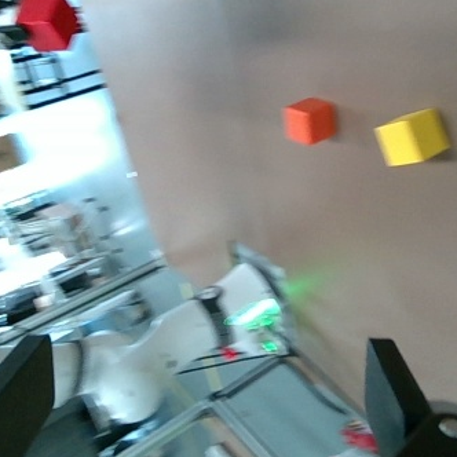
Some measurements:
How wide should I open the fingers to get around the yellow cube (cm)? 7.4 centimeters
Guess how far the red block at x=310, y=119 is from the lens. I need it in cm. 73.5 centimeters
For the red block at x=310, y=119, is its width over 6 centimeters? yes
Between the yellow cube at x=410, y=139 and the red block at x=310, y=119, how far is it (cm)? 17.8 centimeters
